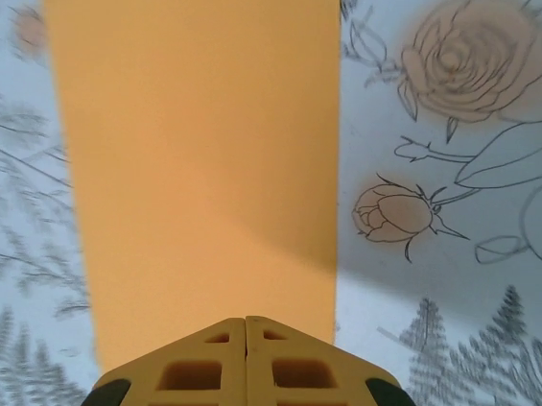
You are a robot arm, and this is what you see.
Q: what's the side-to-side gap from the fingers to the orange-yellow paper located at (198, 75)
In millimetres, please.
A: Left by 14 mm.
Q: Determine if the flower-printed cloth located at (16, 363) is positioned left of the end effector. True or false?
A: True.
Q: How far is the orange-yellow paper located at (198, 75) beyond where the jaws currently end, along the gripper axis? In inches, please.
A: 1.9 in.
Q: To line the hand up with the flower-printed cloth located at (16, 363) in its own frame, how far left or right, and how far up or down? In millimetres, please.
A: Left by 121 mm; down by 93 mm.
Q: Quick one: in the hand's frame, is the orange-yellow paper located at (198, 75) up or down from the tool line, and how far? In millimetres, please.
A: Up by 55 mm.
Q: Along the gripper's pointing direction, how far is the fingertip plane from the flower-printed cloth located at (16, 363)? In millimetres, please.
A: 70 mm.
